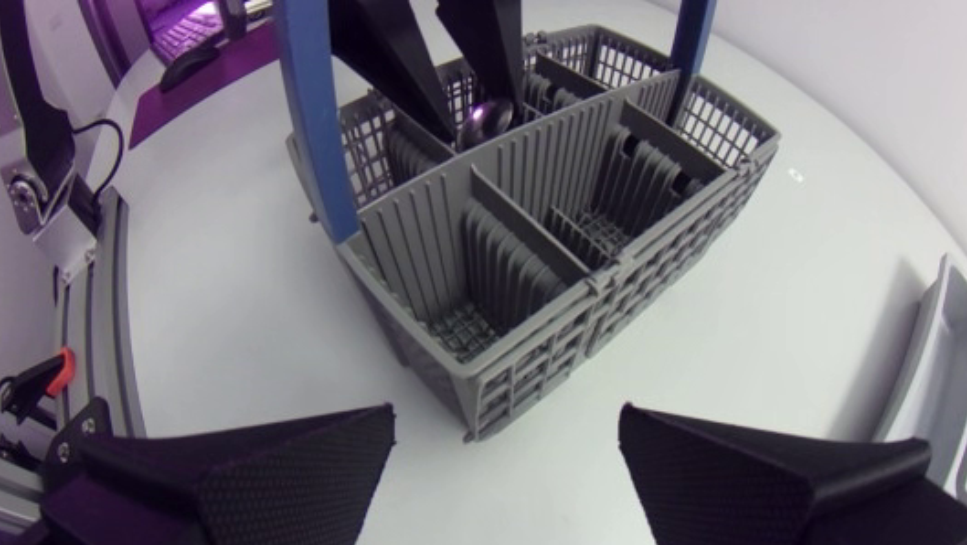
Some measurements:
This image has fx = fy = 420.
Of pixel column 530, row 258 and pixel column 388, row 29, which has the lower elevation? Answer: pixel column 530, row 258
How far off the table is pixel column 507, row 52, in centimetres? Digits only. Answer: 14.7
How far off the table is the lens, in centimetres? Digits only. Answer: 22.6
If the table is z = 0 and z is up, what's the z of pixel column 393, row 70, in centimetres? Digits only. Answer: 15.5
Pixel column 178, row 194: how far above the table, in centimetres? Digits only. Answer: 0.0
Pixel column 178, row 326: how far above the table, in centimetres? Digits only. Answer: 0.0
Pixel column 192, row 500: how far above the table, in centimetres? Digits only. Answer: 18.2
